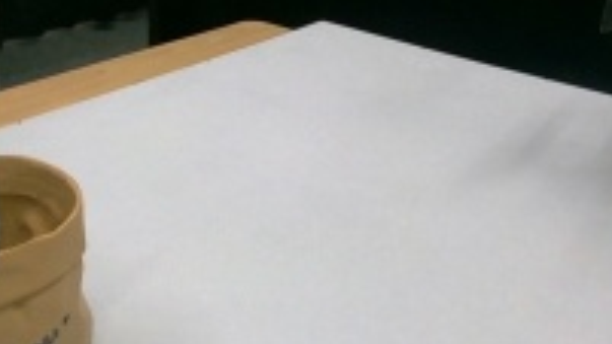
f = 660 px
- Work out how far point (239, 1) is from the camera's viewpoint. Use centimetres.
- It's about 140.9 cm away.
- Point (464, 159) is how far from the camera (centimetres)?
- Approximately 47.2 cm.
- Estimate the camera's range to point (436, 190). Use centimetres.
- 42.9 cm.
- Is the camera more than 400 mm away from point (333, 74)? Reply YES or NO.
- YES
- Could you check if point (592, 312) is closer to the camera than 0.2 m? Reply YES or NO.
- NO
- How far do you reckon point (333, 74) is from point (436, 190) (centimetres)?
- I get 20.9 cm.
